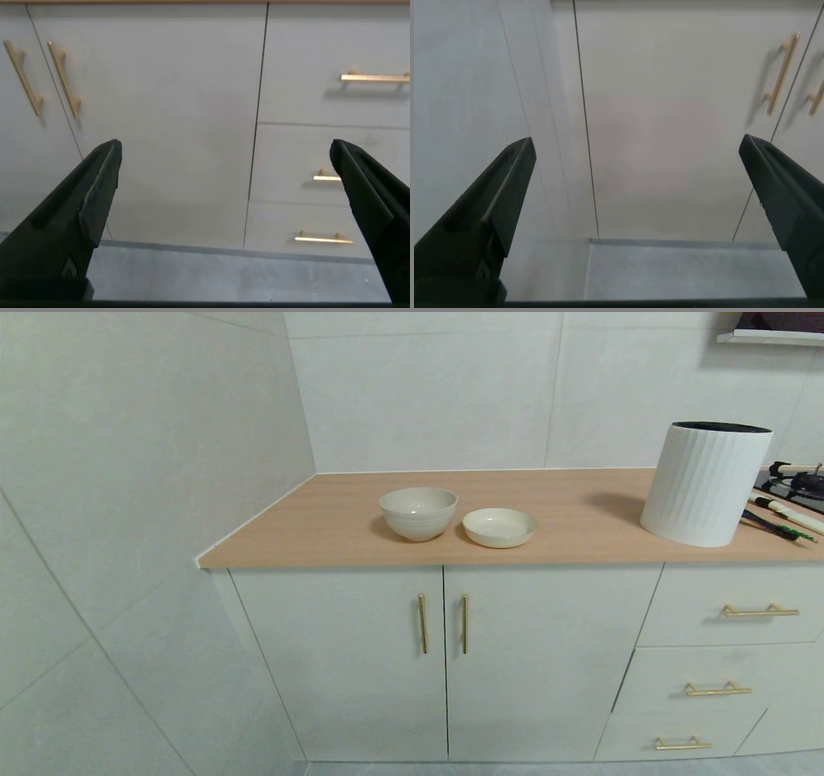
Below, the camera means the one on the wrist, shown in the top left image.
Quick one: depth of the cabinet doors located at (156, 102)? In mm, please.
Roughly 469 millimeters from the viewpoint.
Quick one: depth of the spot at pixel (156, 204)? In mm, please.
Roughly 626 millimeters from the viewpoint.
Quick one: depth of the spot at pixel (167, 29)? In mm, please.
Roughly 396 millimeters from the viewpoint.
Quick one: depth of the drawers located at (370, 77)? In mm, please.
Roughly 400 millimeters from the viewpoint.
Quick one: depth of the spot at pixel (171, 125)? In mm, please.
Roughly 495 millimeters from the viewpoint.
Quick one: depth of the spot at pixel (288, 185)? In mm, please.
Roughly 552 millimeters from the viewpoint.
